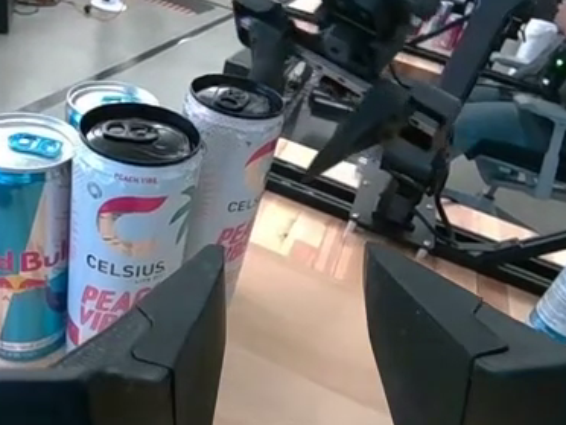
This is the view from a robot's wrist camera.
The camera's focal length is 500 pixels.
Operator question: is the white can at pixel (139,154) to the gripper's left in this view?
(A) Yes
(B) No
Answer: A
Moving forward 15 centimeters along where it's aimed, does the hand stay short of the white can at pixel (139,154)?
(A) Yes
(B) No
Answer: B
